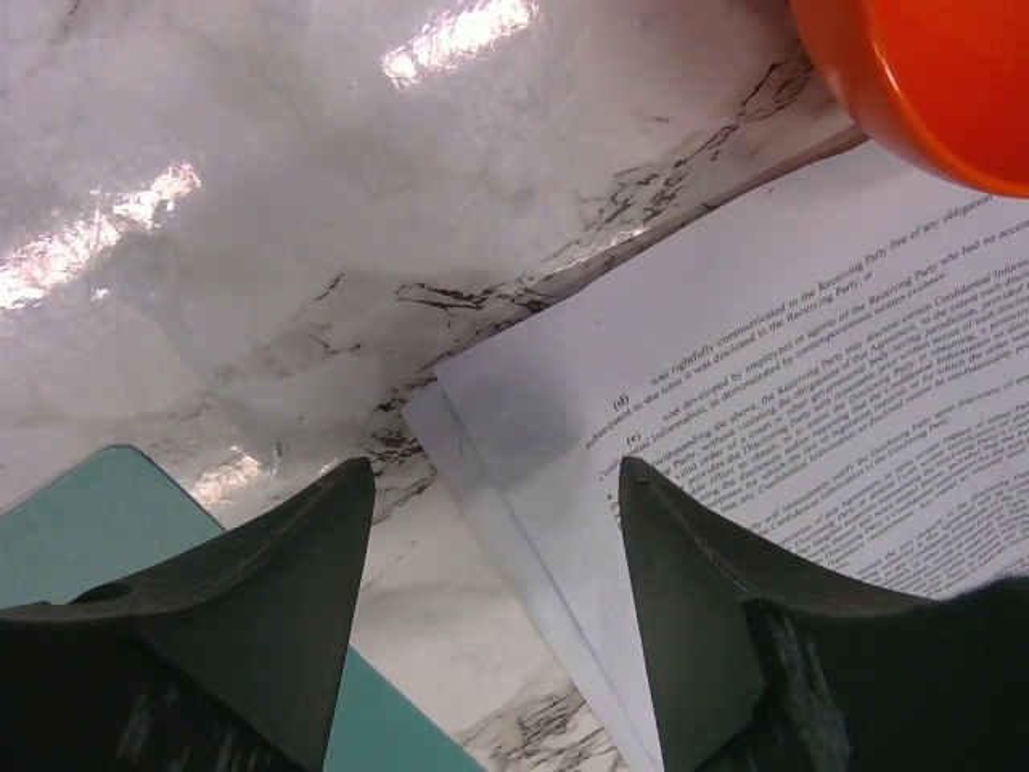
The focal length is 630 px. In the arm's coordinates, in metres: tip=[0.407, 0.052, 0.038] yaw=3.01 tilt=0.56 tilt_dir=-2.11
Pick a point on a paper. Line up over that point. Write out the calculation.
Paper: at (809, 354)
Where the gripper would land: (477, 439)
Gap right in the image ≈ 0.102 m
Gap up in the image ≈ 0.013 m
Image right, in the arm's axes = (cos(yaw), sin(yaw)) = (cos(3.01), sin(3.01)) = (-0.991, 0.131)
Image up, in the arm's axes = (-sin(yaw), cos(yaw)) = (-0.131, -0.991)
Move = gap right · image right + gap up · image up = 0.102 · (-0.991, 0.131) + 0.013 · (-0.131, -0.991) = (-0.103, 0.000) m
Goal = tip + move = (0.407, 0.052) + (-0.103, 0.000) = (0.304, 0.052) m
Length of the move = √((-0.103)² + 0.000²) = 0.103 m
Lined up before the move (within 0.02 m)? 0.103 ≥ 0.02, so no
